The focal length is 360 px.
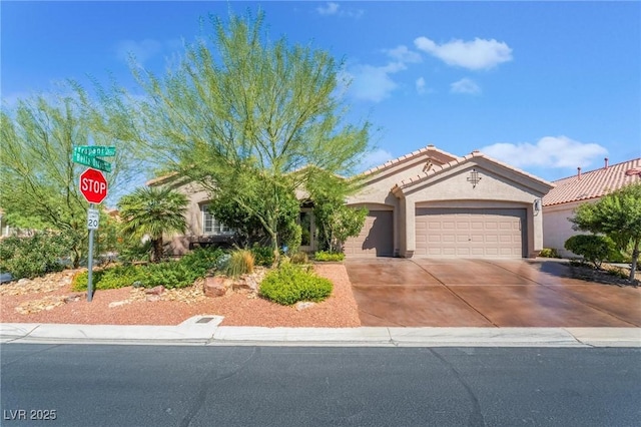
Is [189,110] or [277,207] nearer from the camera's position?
[189,110]

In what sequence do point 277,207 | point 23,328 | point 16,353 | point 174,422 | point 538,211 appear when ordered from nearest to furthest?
point 174,422 < point 16,353 < point 23,328 < point 277,207 < point 538,211

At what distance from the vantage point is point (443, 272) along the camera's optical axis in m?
12.5

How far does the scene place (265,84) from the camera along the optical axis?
29.8 feet

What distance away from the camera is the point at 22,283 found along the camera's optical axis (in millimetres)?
10906

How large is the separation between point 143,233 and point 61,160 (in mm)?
3316

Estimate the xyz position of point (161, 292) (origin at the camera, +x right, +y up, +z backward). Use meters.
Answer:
(-4.02, -1.99, -9.21)

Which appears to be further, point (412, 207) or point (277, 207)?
point (412, 207)

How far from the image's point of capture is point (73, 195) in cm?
1192

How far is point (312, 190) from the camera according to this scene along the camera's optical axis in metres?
11.2

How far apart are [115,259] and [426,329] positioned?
11.9m

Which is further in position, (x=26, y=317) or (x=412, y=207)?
(x=412, y=207)

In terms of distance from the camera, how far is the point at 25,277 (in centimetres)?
1136

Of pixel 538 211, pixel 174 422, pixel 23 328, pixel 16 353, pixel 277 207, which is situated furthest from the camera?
pixel 538 211

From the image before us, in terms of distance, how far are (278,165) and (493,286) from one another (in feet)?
23.1

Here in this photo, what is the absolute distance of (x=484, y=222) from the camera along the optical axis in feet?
53.2

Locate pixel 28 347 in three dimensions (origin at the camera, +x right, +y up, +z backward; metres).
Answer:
(-4.97, -2.28, -6.18)

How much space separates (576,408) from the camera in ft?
13.0

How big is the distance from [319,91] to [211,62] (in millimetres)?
2760

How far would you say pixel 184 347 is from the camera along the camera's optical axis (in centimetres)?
620

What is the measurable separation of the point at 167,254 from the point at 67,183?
5513 millimetres

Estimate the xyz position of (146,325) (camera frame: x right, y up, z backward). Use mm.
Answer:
(-3528, -2267, -7379)

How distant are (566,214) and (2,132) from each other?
22770 millimetres
